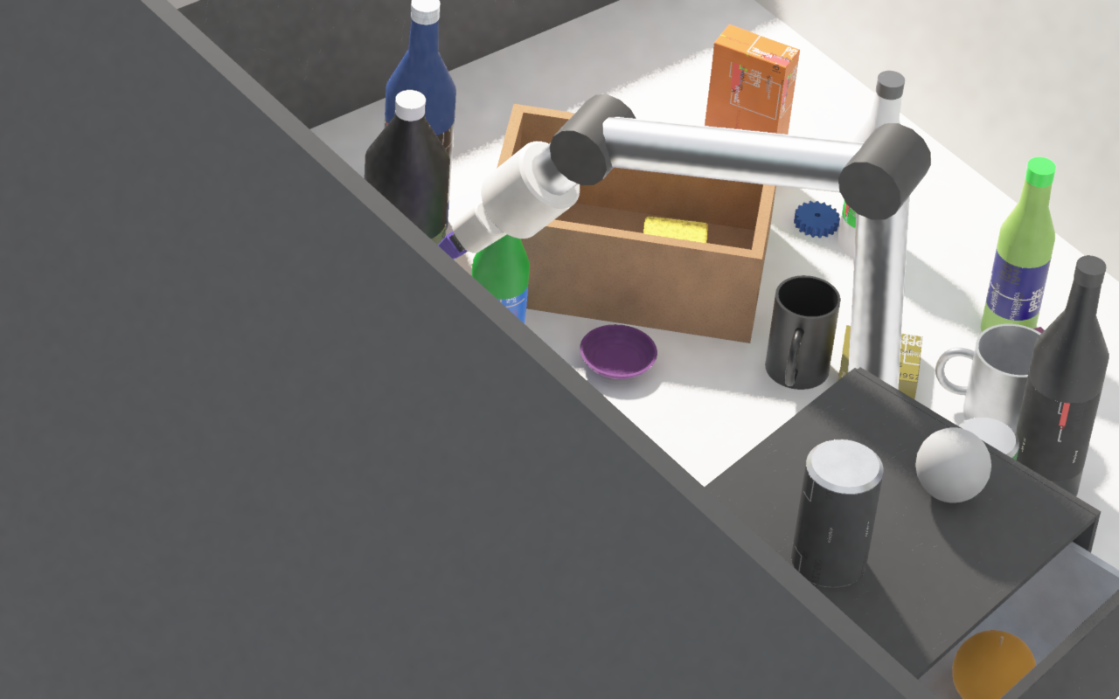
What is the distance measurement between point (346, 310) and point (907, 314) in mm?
926

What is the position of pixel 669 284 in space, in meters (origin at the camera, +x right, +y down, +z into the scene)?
(0.117, -0.070, 3.725)

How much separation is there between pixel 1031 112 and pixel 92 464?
3.648ft

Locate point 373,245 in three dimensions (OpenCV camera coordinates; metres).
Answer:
(-0.160, -0.090, 2.998)

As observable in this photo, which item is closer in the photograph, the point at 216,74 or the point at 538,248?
the point at 216,74

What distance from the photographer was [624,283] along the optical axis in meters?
3.734

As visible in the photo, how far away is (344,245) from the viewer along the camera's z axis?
304.2cm

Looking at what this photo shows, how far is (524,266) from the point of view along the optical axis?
3.605 m

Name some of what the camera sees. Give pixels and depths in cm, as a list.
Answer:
- bowl (618, 351): 373.1 cm
- box (751, 82): 386.9 cm

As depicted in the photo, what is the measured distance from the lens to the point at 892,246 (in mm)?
3186

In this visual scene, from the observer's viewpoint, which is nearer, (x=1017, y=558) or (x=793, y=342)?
(x=1017, y=558)

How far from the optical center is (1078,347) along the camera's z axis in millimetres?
3467

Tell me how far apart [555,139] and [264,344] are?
1.132 feet

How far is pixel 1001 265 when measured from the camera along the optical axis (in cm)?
372.3

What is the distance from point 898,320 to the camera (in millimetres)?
3251

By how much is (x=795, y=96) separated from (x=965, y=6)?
0.270 meters

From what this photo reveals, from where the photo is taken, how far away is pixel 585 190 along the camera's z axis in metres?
3.900
